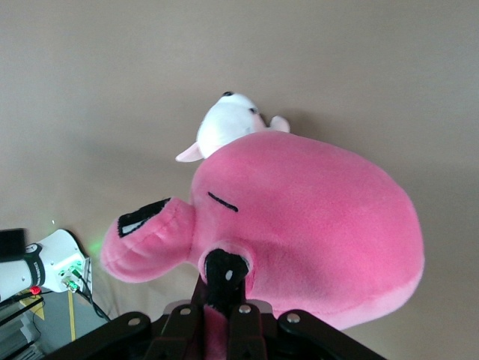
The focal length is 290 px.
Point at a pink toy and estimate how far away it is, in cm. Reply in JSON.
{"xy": [323, 228], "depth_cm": 16.9}
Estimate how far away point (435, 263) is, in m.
0.463
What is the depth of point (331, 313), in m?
0.160
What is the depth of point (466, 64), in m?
0.386
